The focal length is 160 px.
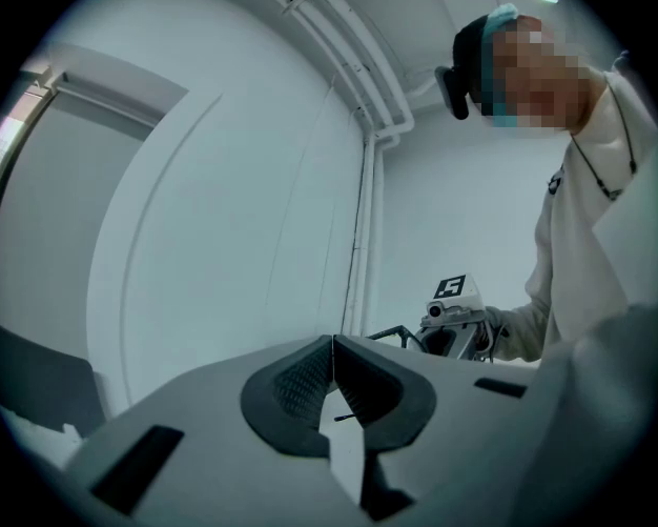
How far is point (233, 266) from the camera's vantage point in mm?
491

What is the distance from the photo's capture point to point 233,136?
449 millimetres

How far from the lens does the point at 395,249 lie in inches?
45.59

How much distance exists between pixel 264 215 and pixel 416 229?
1.058 m

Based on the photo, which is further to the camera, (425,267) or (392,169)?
(392,169)

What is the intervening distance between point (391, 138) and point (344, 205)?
101.3cm

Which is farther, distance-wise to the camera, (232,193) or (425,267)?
(425,267)

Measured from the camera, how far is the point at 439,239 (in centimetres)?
99.2

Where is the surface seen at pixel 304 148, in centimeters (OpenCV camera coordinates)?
(-13.5, -62.4, 74.6)

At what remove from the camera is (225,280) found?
46.5 cm

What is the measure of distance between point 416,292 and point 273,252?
0.945 metres

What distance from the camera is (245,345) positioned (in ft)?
1.648

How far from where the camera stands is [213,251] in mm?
435

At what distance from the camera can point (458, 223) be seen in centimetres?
93.1

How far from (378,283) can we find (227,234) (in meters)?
1.003

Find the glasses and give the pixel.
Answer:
(399, 332)

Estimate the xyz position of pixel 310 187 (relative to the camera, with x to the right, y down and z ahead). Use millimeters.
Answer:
(-98, -401, 787)
